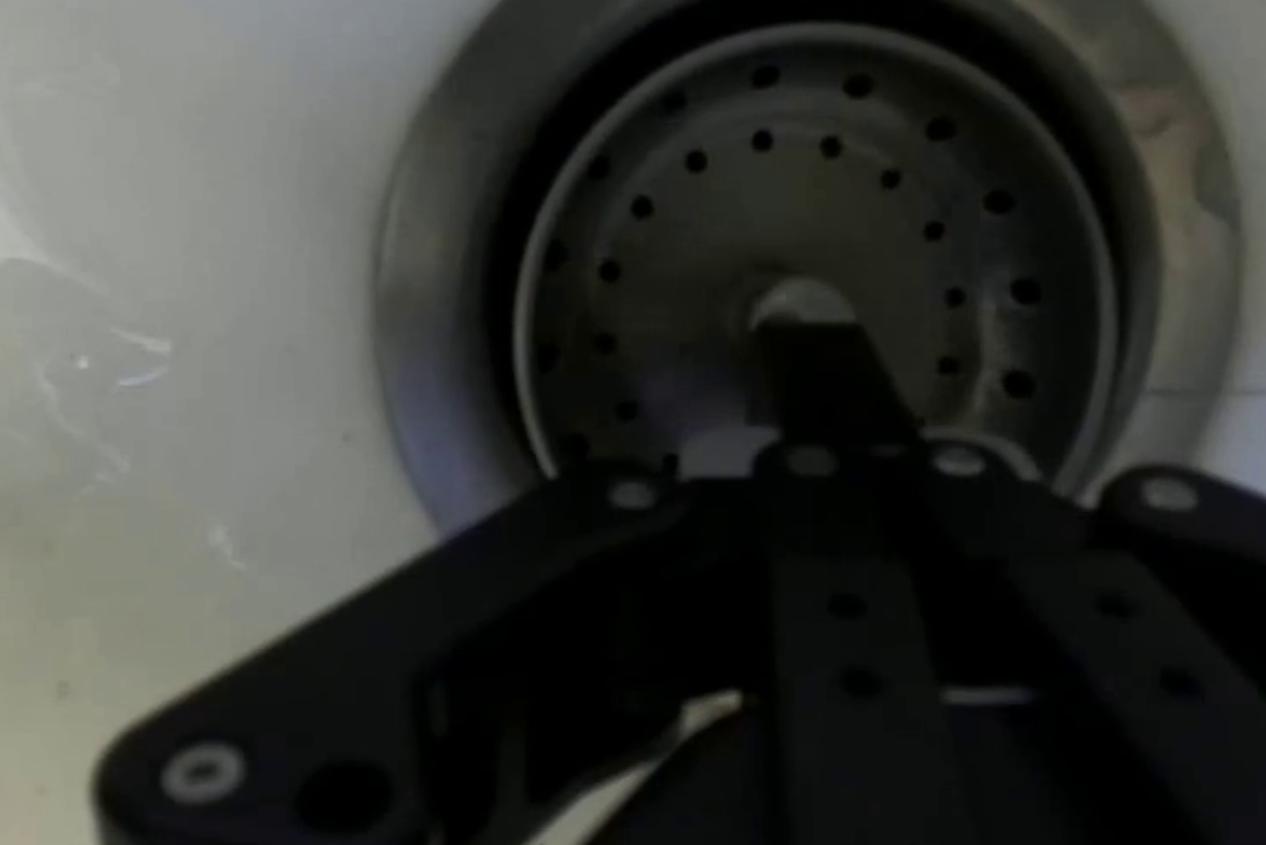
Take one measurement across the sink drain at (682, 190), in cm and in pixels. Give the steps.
Physical span: about 10.6 cm
Endpoints: (387, 207), (1227, 161)
Span in pixels = sqrt((1227 - 387)^2 + (207 - 161)^2) = 841 px
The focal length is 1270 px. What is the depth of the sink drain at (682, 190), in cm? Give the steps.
Distance from the camera = focal length * physical span / span in pixels = 1270 * 10.6 / 841 = 16.0 cm
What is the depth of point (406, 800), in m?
0.09
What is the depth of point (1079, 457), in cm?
16.7
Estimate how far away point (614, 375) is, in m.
0.17
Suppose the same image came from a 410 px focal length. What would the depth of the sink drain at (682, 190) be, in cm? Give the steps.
Distance from the camera = focal length * physical span / span in pixels = 410 * 10.6 / 841 = 5.2 cm
